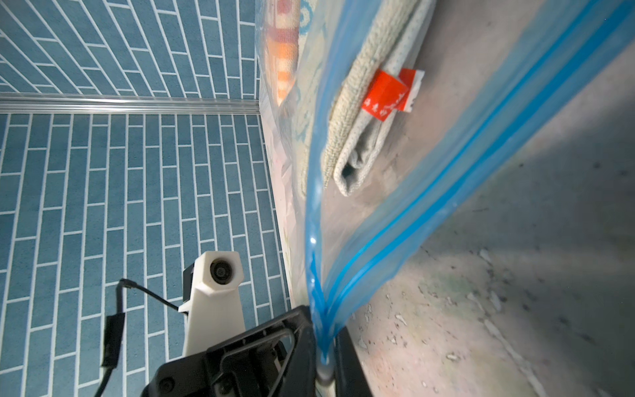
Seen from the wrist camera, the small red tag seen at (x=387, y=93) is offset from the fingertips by 2.6cm right.
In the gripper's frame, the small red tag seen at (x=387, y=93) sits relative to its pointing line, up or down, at 8.6cm up.
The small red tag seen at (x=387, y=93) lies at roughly 9.0cm from the camera.
